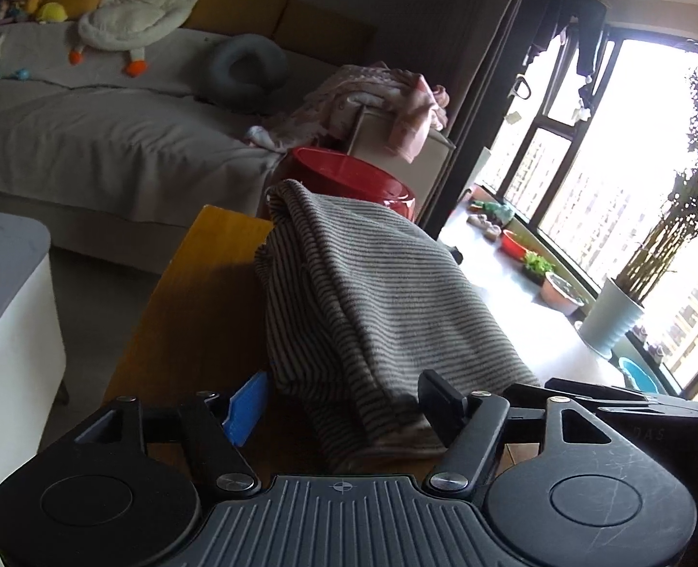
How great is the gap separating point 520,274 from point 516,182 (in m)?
1.36

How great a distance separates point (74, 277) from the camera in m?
0.81

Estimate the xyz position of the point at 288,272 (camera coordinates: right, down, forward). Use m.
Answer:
(-0.036, -0.007, 0.217)

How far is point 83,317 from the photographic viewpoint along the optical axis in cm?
73.2

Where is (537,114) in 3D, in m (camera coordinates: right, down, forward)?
(1.881, -1.692, 2.981)

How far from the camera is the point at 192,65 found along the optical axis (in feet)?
3.55

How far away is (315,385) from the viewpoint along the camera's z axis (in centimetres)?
17.5

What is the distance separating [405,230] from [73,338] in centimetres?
81.8

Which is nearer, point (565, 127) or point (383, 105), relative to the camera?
point (383, 105)

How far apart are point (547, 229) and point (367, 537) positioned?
324.3cm

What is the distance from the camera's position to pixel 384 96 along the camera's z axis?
0.76 metres

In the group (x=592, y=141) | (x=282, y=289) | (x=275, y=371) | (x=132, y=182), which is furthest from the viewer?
(x=592, y=141)

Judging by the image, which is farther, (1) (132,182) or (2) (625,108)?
(2) (625,108)

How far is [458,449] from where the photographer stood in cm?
7.2

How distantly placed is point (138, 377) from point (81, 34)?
5.084 feet

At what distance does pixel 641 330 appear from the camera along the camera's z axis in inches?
65.68

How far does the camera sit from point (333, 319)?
178 millimetres
